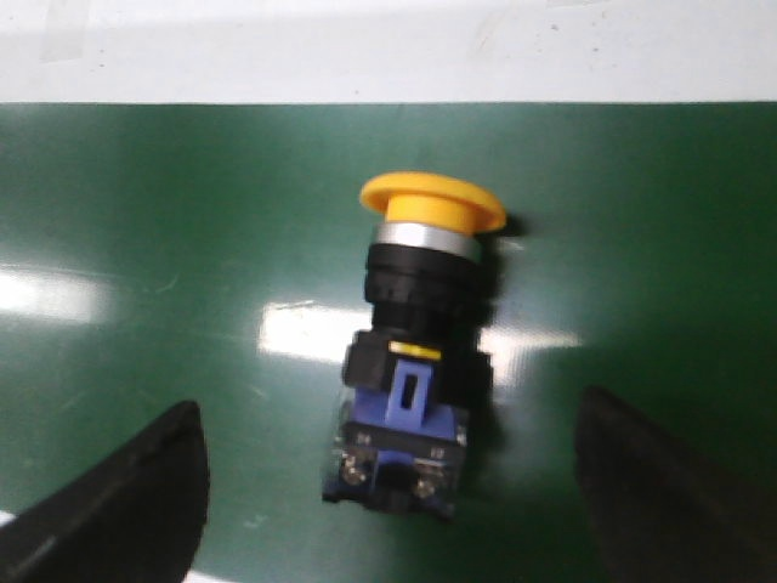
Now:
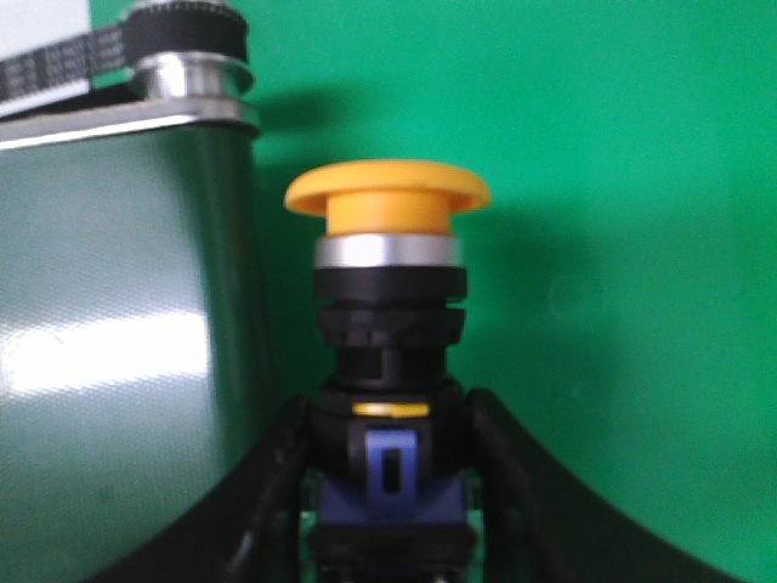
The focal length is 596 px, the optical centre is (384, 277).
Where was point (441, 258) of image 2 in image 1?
moved
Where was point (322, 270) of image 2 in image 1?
moved
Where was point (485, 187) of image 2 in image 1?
moved
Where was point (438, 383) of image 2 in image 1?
on the gripper
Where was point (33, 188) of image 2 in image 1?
out of view
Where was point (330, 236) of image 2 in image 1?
moved
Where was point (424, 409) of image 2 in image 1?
moved
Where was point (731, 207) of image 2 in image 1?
out of view
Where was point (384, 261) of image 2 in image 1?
moved
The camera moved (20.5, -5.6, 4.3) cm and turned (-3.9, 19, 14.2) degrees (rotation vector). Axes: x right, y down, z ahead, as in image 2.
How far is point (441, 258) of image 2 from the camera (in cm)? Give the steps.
In image 1: it moved, so can't triangulate
Depth by eye ≈ 10.1 cm
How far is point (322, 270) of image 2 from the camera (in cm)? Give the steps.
In image 1: it moved, so can't triangulate
Depth by eye ≈ 10.4 cm
